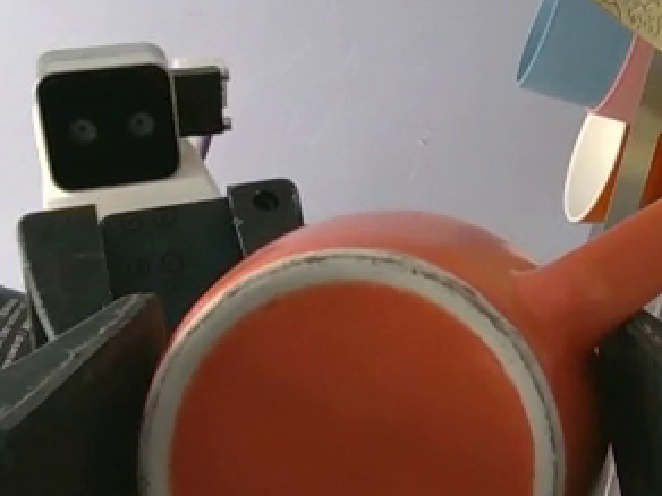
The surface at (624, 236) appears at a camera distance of 0.14 metres.
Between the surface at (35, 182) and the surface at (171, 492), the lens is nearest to the surface at (171, 492).
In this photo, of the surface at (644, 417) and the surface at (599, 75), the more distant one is the surface at (599, 75).
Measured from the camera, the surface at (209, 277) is 0.27 metres away.
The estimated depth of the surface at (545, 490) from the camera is 0.11 metres.
